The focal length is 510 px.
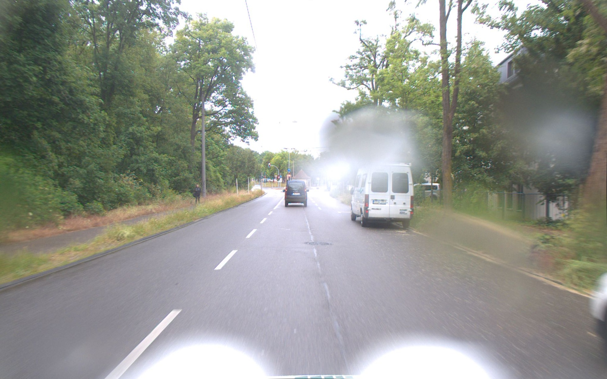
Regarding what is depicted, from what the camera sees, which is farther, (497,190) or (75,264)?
(497,190)

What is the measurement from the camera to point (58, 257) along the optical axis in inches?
468

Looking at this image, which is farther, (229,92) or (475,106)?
(229,92)

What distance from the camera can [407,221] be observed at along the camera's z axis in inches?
806

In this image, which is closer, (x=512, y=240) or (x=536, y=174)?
(x=512, y=240)

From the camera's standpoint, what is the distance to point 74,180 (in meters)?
27.5

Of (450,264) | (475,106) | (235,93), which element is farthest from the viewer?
(235,93)

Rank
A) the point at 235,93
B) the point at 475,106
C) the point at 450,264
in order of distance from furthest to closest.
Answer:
the point at 235,93
the point at 475,106
the point at 450,264

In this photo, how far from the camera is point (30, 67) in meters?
20.2

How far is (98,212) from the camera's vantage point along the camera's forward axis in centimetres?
2588

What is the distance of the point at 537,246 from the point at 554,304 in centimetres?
318

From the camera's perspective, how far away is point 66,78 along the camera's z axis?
21.6 meters

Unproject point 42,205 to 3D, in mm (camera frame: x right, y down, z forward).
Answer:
(-9819, 656, 18856)

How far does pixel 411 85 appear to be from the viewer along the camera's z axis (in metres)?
25.3

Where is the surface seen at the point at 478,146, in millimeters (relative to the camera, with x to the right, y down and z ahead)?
(9599, -2153, 28899)

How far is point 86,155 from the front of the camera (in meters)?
31.7

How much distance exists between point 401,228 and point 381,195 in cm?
147

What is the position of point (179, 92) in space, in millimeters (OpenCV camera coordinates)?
(-14838, -10327, 58491)

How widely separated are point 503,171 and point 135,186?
24991mm

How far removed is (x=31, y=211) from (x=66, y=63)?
690cm

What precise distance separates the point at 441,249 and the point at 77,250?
9.45 meters

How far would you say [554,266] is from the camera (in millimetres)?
9328

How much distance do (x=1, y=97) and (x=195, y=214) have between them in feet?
31.7
